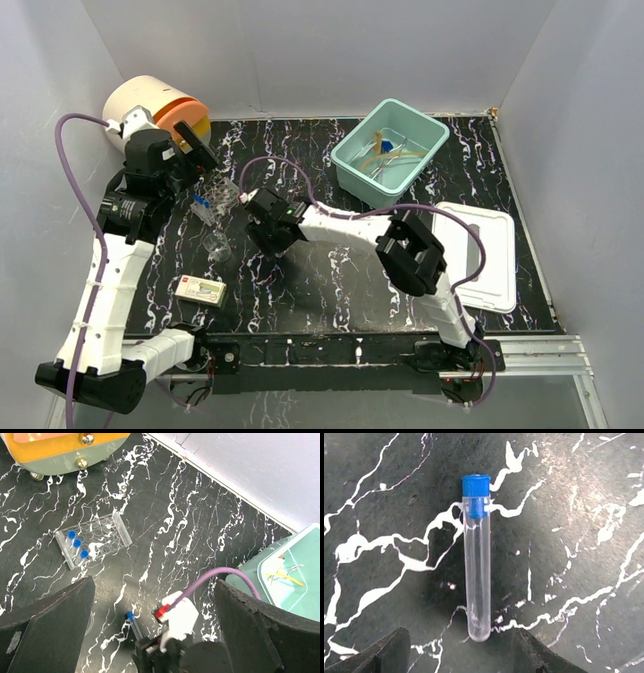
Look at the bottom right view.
- Is the blue-capped test tube at (x=478, y=576) at a distance of less than 9 centimetres from the tips of the gripper fingers? (yes/no)
- Yes
